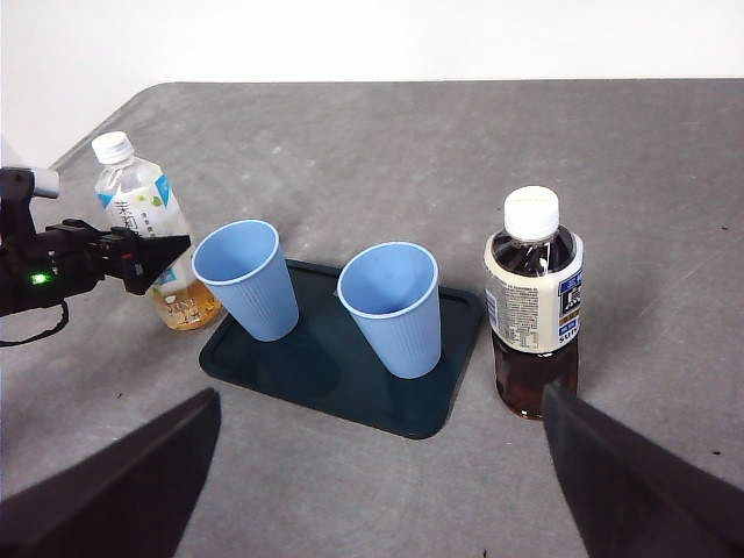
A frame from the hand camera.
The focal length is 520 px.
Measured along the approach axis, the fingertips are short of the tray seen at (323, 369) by 13 in.
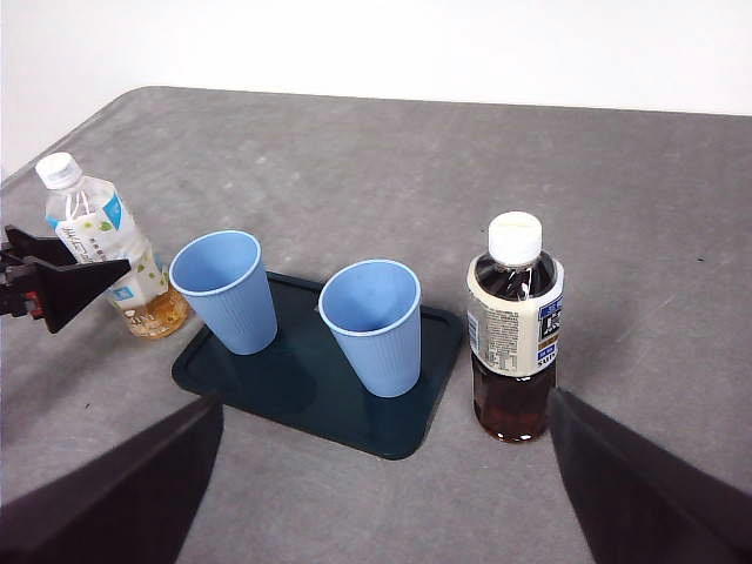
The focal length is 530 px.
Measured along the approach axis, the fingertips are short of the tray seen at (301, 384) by 13 in.
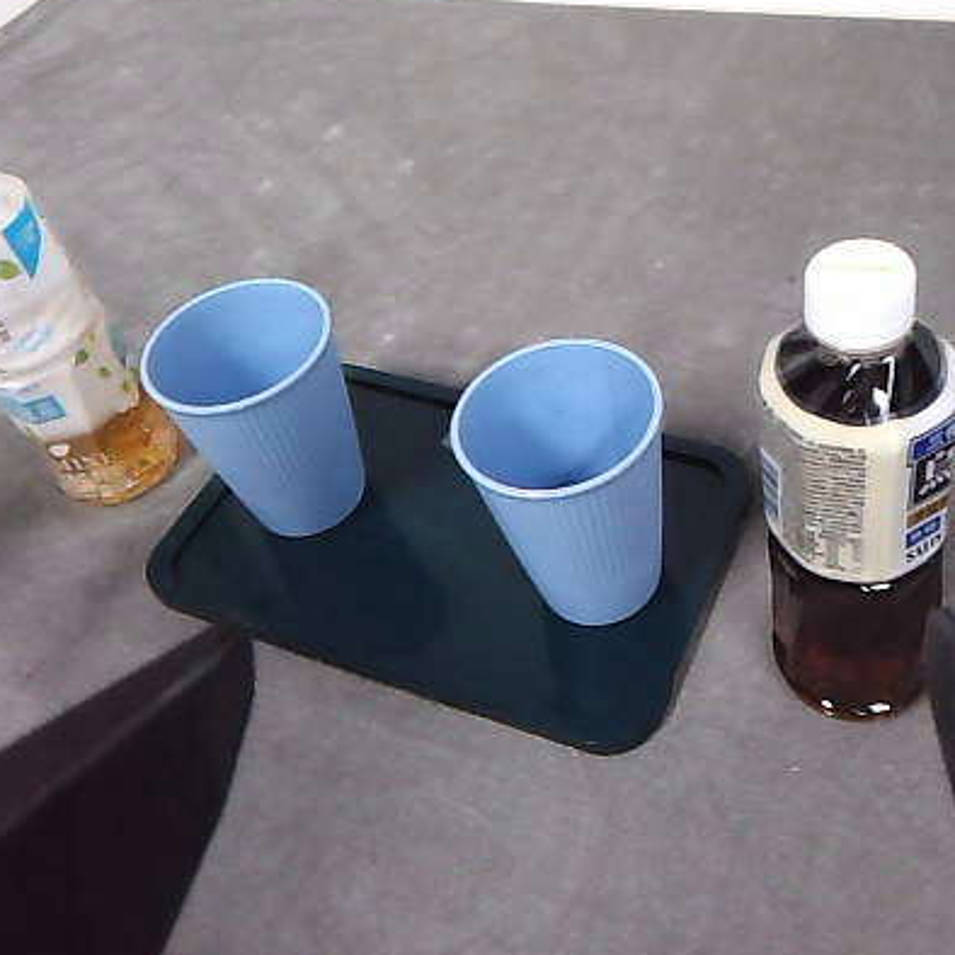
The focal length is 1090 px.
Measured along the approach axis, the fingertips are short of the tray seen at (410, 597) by 13 in.
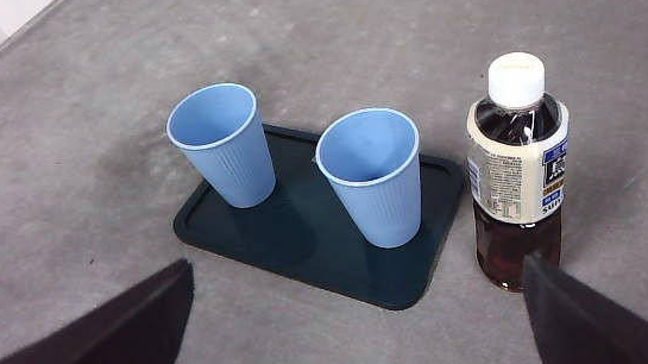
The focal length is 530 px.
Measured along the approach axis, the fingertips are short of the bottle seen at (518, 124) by 7 in.
